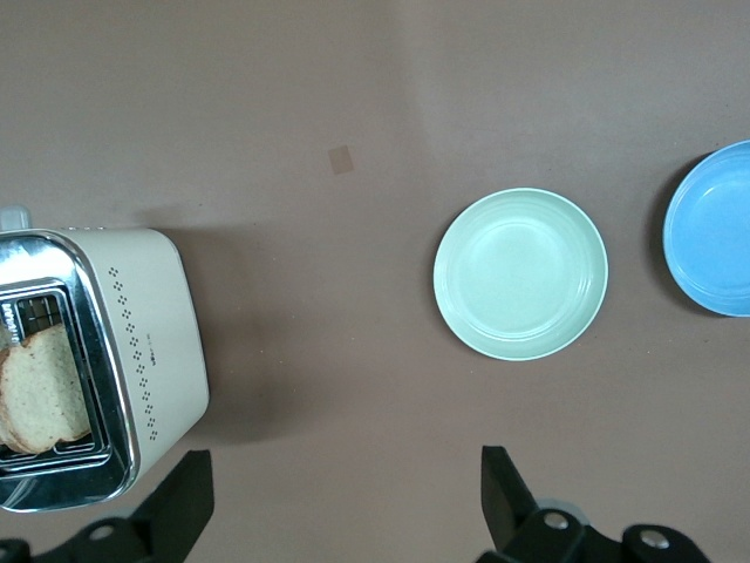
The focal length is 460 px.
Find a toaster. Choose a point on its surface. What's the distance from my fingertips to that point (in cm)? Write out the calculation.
Where the fingertips would meet: at (350, 458), depth: about 16.4 cm
Toaster: at (154, 340), depth: about 44.7 cm
Ahead = object depth - fingertip depth = 44.7 - 16.4 = 28.3 cm
Right of the fingertips: about -21.2 cm
Down from the fingertips: about -0.9 cm
Straight-line distance = sqrt(ahead^2 + right^2 + down^2) = sqrt(28.3^2 + (-21.2)^2 + (-0.9)^2) = 35.4 cm
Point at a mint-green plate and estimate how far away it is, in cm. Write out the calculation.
Position in the image: (522, 273)
Edge pixels: (433, 274), (607, 274)
Span in pixels = 607 - 433 = 174 px
True span: about 20.1 cm
Depth = focal length * true span / span in pixels = 460 * 20.1 / 174 = 53.1 cm
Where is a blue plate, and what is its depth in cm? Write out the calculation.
Position in the image: (715, 229)
Edge pixels: (706, 157), (706, 309)
Span in pixels = 309 - 157 = 152 px
True span: about 17.0 cm
Depth = focal length * true span / span in pixels = 460 * 17.0 / 152 = 51.4 cm
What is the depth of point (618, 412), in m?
0.56
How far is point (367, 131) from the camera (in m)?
0.53
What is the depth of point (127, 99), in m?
0.53
